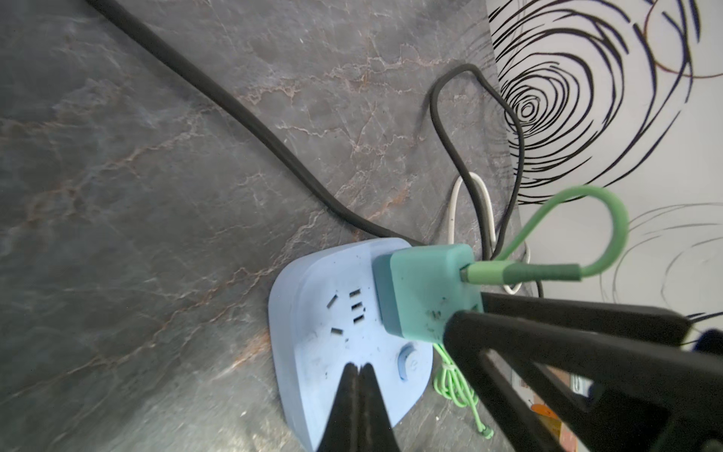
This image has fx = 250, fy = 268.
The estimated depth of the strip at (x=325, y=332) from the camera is 0.116 metres.
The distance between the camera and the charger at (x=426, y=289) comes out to 0.114 metres.
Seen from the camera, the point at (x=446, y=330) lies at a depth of 0.102 metres.
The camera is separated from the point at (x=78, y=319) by 0.088 metres.
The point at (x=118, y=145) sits 0.098 metres from the camera.
